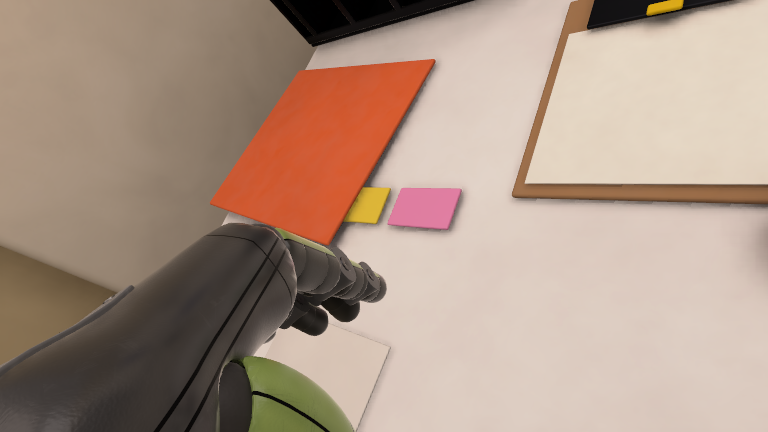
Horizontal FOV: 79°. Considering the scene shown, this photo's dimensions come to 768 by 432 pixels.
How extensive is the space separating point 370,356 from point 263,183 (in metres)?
0.446

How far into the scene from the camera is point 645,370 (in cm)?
39.4

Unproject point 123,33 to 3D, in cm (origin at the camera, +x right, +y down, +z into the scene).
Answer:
(-81.3, -57.0, 146.5)

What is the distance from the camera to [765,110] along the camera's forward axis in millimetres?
432

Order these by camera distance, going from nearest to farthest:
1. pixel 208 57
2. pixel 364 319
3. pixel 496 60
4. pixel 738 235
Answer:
pixel 738 235, pixel 364 319, pixel 496 60, pixel 208 57

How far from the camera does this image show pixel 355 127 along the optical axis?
80.2 cm

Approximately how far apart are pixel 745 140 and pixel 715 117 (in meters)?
0.039

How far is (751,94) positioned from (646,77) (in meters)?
0.103

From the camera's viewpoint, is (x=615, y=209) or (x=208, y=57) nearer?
(x=615, y=209)

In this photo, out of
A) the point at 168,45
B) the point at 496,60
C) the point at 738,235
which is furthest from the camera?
the point at 168,45

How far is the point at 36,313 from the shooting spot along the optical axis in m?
1.498

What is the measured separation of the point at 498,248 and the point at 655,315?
0.564 feet

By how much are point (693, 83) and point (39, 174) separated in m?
1.537

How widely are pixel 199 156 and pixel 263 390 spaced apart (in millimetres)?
1718

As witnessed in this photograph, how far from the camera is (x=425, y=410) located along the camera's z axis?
0.488 m

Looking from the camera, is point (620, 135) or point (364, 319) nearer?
point (620, 135)

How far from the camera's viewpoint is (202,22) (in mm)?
1654

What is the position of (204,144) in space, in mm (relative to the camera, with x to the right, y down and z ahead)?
(-644, -256, 1682)

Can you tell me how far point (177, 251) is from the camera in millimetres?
1628

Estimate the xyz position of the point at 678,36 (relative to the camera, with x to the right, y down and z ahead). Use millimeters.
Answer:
(330, -201, 525)

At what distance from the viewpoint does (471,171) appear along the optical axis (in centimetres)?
61.8

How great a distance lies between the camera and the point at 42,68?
4.312 feet

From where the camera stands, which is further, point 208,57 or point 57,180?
point 208,57
